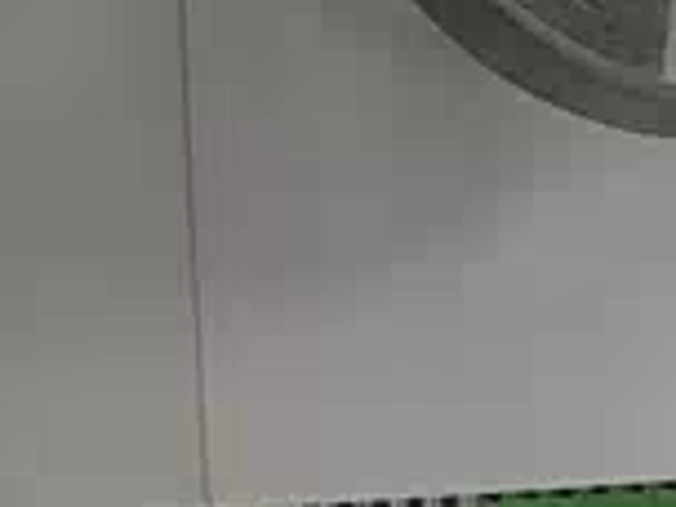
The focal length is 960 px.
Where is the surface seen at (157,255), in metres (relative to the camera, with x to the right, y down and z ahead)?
(-0.077, 0.001, 0.411)

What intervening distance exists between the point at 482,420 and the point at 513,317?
0.05 m

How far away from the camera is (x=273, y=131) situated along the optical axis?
41.0 cm

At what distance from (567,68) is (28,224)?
0.769 ft

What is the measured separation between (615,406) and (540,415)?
1.34 inches

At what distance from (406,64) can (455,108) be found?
0.093ft

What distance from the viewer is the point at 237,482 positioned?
41.8 cm

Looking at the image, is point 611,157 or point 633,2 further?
point 611,157

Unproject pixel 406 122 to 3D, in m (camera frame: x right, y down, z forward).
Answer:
(0.030, -0.057, 0.413)

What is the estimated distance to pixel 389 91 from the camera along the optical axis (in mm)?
412

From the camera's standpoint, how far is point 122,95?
0.41 m

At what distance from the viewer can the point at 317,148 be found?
412 millimetres

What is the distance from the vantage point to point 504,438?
1.386 ft

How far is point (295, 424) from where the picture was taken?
418 millimetres

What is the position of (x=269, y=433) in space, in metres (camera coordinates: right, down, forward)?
(-0.030, 0.078, 0.417)

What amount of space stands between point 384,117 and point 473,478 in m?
0.16

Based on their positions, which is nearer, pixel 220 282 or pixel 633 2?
pixel 633 2

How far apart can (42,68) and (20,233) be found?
7.0 cm

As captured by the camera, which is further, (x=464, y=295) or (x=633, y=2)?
(x=464, y=295)

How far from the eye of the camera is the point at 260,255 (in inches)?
16.26

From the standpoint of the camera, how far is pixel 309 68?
0.41m
